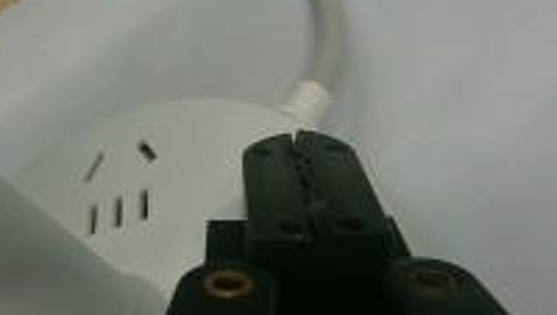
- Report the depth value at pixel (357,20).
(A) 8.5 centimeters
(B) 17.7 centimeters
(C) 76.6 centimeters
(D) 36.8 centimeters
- (B) 17.7 centimeters
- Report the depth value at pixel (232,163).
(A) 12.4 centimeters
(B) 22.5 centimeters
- (A) 12.4 centimeters
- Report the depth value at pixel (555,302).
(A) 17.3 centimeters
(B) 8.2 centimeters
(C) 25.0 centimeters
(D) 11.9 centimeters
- (D) 11.9 centimeters
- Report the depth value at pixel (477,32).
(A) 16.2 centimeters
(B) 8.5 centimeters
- (A) 16.2 centimeters
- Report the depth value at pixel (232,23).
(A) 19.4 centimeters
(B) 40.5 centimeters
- (A) 19.4 centimeters
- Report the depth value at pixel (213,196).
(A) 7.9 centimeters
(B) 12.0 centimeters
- (B) 12.0 centimeters
